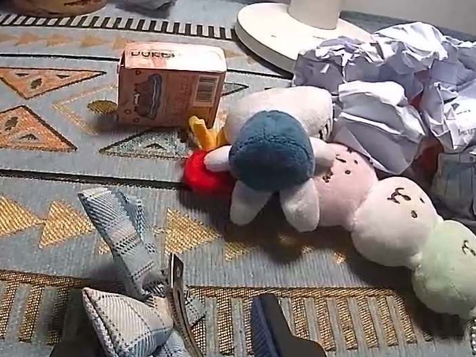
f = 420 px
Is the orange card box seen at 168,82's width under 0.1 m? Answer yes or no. yes
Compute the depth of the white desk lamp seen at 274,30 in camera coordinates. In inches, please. Measured from the camera, the white desk lamp seen at 274,30 is 13.3 in away.
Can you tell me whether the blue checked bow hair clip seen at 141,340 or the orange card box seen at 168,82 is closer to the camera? Of the two, the blue checked bow hair clip seen at 141,340 and the orange card box seen at 168,82, the one nearest the camera is the blue checked bow hair clip.
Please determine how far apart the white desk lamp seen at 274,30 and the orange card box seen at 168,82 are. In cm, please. Taking depth into account, the white desk lamp seen at 274,30 and the orange card box seen at 168,82 are 17.0 cm apart.
